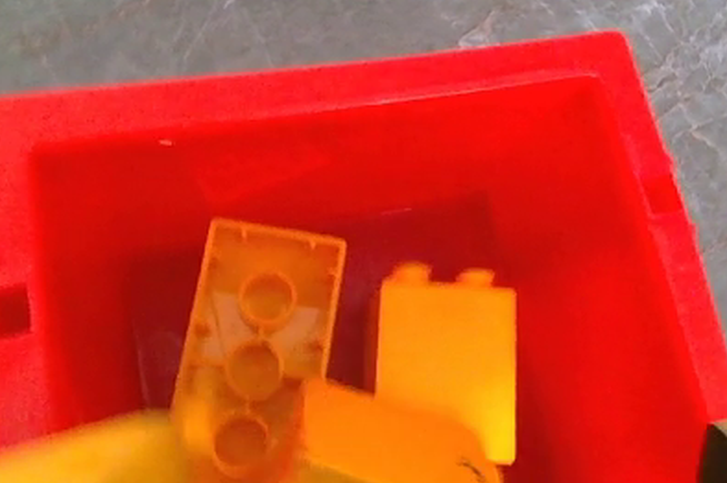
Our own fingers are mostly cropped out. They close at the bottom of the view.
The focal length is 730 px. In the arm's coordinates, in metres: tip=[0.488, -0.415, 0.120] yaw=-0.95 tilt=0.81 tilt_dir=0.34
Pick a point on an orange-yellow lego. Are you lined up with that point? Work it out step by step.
Orange-yellow lego: at (266, 295)
Going straight down, the gripper lands at: (383, 457)
Error right in the picture: about -0.021 m
Error up in the picture: about 0.035 m
Picture right, in the arm's axes = (cos(yaw), sin(yaw)) = (cos(-0.95), sin(-0.95)) = (0.582, -0.813)
Picture up, in the arm's axes = (-sin(yaw), cos(yaw)) = (0.813, 0.582)
Move = error right * picture right + error up * picture up = -0.021 * (0.582, -0.813) + 0.035 * (0.813, 0.582) = (0.016, 0.037) m
Goal = tip + move = (0.488, -0.415) + (0.016, 0.037) = (0.504, -0.378) m
Distance to move = sqrt(0.016^2 + 0.037^2) = 0.040 m
Lined up (within 0.02 m)? 0.040 >= 0.02, so no
